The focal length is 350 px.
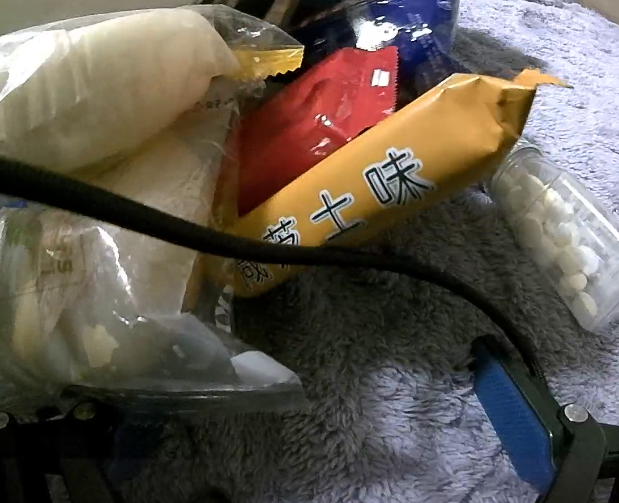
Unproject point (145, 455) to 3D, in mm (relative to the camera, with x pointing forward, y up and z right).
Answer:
(71, -52, -43)

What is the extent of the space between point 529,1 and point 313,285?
39.5cm

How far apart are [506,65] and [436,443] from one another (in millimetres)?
217

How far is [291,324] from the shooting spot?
0.097 meters

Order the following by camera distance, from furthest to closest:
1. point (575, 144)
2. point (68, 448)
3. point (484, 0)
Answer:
point (484, 0), point (575, 144), point (68, 448)

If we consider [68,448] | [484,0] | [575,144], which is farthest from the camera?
[484,0]

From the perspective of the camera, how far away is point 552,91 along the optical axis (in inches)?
6.11

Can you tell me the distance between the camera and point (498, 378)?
7.6cm

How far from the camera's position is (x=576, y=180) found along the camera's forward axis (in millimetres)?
94

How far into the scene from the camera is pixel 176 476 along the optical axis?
0.073 m

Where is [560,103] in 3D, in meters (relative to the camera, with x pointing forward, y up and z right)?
(0.147, 0.083, 0.141)

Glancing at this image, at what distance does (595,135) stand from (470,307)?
0.131 m

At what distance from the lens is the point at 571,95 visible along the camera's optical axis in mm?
152

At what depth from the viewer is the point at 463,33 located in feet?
0.686

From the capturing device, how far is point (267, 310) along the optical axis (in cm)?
10.1

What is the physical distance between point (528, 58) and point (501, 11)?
10.6cm

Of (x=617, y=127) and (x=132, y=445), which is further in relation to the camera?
(x=617, y=127)

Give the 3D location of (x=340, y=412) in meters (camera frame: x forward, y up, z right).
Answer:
(0.080, -0.040, 0.007)

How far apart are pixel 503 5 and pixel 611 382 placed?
13.63 inches

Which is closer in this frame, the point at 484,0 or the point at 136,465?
the point at 136,465

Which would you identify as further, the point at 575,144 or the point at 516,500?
the point at 575,144

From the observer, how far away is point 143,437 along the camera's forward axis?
0.072m
